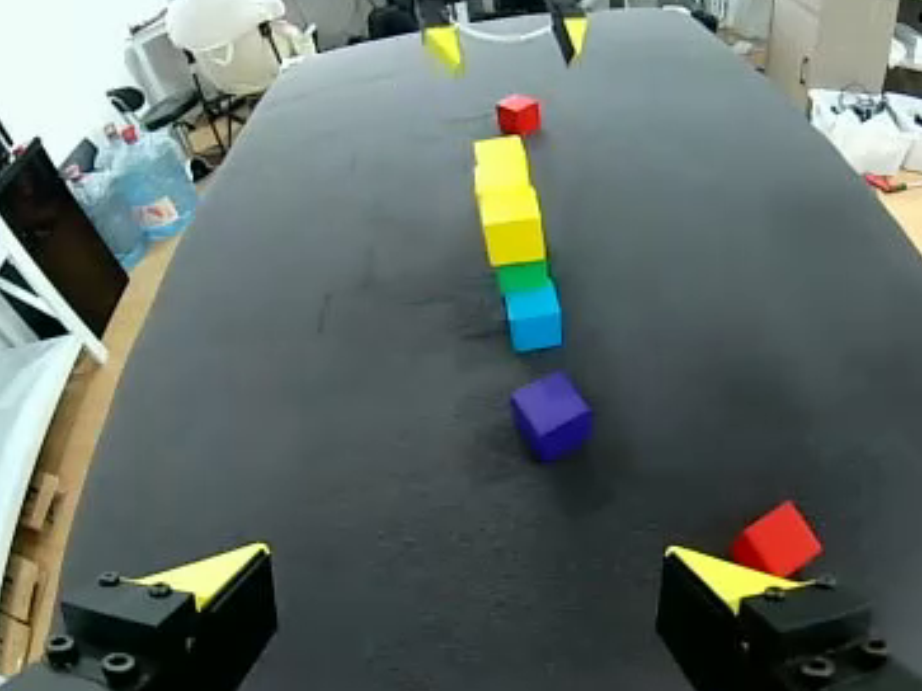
Is the small purple cube at (549, 410) narrow enough to fit between fingers with a 0.02 m opening? Write 1 for yes and 0 for no.
0
To get to the red cube at (775, 544) in this view, which way must the small purple cube at (549, 410) slide, left or right?
right
For reaching the red cube at (775, 544), does the small purple cube at (549, 410) go up or down in the picture?
down
Toward the yellow cube at (509, 209), how far does the green cube at (516, 278) need to go in each camera direction: left/right, up/down, forward/back? Measure in meters. Count right and down and forward as positive.
(-0.007, -0.032, -0.033)
Does the green cube at (516, 278) have to move farther from or closer to the camera to get to the red cube at (775, 544)?
closer
